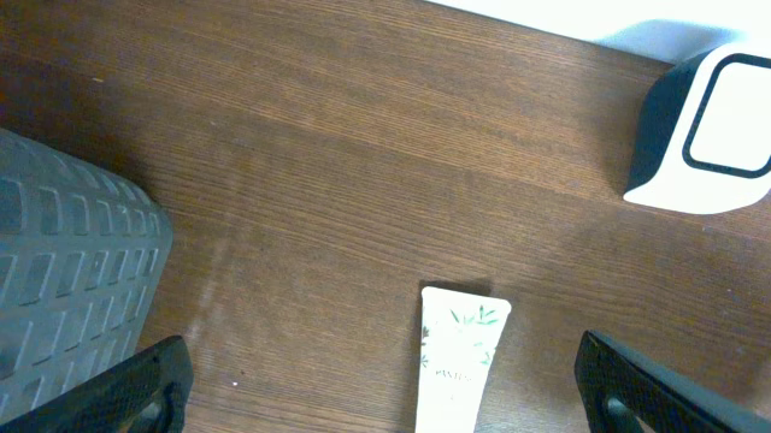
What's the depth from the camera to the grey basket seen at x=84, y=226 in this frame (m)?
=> 0.215 m.
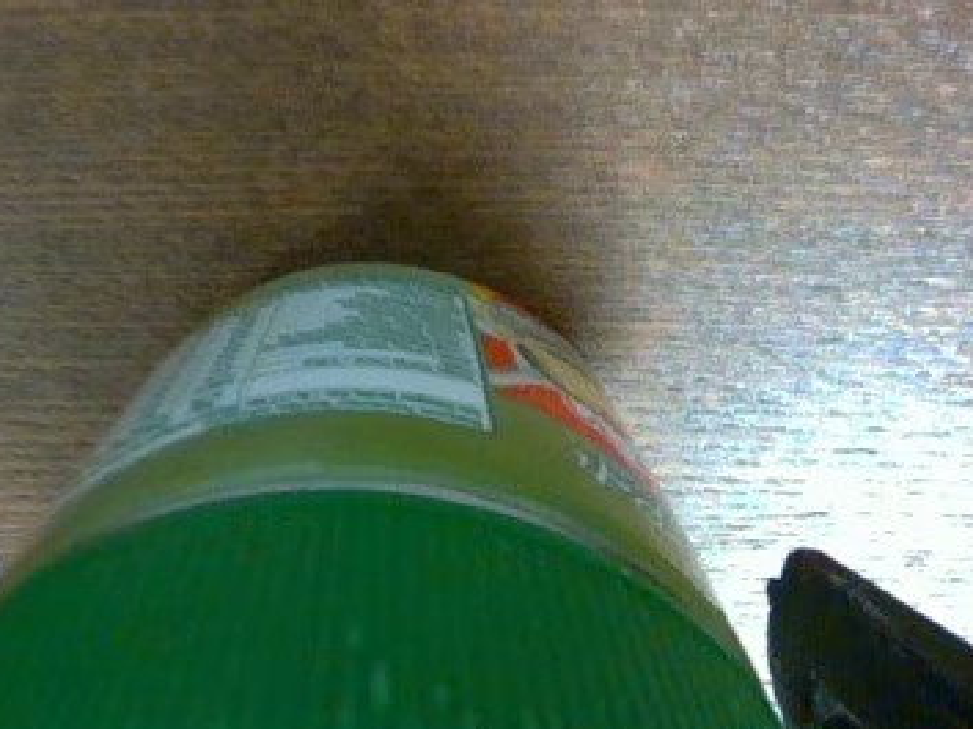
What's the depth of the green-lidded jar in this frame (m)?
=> 0.065 m.
